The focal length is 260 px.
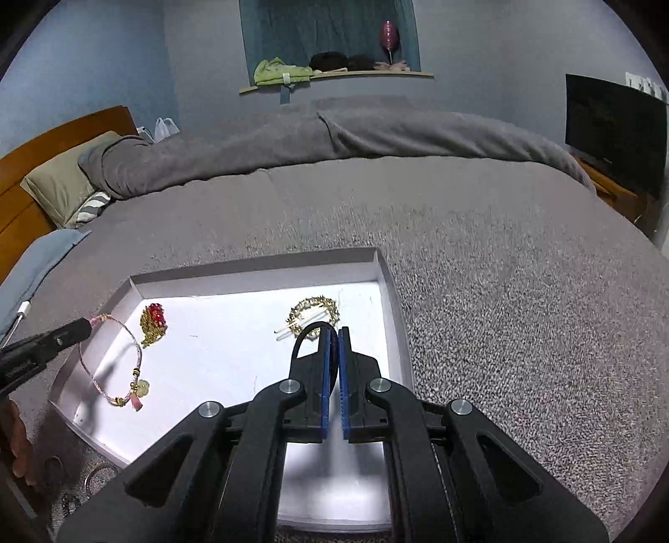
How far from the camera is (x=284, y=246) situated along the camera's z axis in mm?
300

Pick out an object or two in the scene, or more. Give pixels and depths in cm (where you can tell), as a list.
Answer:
- shallow white tray (259, 267): 22.4 cm
- black ring bracelet (302, 334)
- gold chain circle (313, 313)

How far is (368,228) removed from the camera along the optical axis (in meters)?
0.306

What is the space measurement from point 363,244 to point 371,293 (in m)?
0.081

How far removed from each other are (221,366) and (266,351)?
0.124ft

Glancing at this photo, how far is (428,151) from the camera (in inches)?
21.32

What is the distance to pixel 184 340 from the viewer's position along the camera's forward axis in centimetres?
20.0

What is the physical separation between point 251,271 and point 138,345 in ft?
0.479

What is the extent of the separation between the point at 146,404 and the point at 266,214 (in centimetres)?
31.4

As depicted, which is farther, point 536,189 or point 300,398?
point 536,189

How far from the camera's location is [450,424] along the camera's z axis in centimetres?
6.0

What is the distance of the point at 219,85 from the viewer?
164.5 cm

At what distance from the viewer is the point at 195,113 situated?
5.870 feet

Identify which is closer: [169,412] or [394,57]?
[169,412]

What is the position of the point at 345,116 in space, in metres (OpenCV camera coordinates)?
(0.039, -0.410, 0.580)

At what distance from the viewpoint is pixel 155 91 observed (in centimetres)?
136.4

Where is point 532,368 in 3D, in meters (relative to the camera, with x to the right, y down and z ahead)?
(0.139, 0.065, 0.128)

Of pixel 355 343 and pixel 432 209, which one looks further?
pixel 432 209
